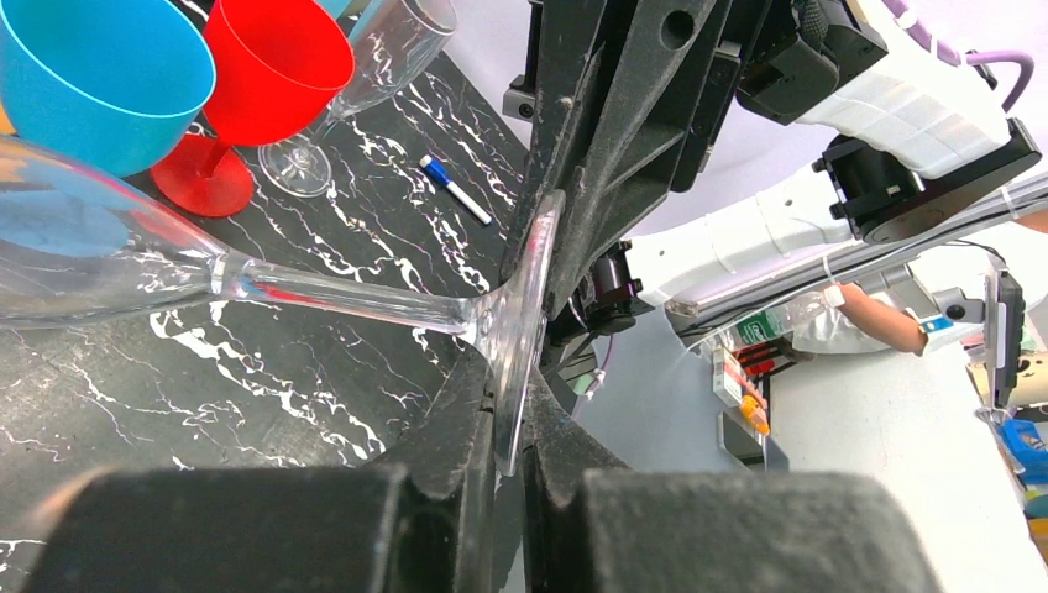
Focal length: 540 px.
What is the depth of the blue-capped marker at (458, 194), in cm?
62.2
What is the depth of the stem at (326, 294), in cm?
13.5
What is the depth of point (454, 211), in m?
0.619
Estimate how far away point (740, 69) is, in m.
0.164
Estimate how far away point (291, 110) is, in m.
0.332
